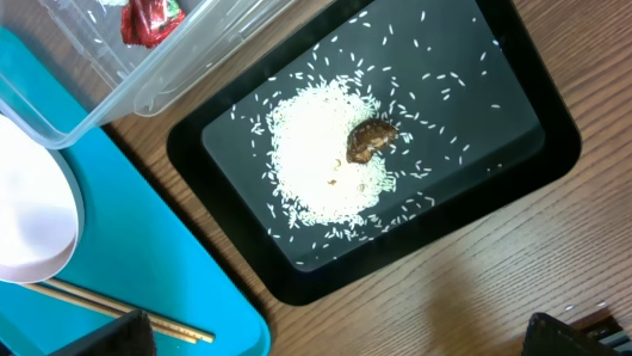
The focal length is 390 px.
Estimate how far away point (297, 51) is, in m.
0.305
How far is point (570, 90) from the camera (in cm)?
28.7
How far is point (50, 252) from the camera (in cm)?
40.3
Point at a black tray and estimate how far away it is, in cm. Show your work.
Position in the image: (524, 142)
Edge pixels: (209, 209), (531, 42)
Span in the image = √((531 − 209)² + (209 − 42)²) = 363 px
Actual span ≈ 28.0 cm
Distance from the camera = focal length × actual span ÷ span in the image = 390 × 28.0 ÷ 363 = 30.1 cm
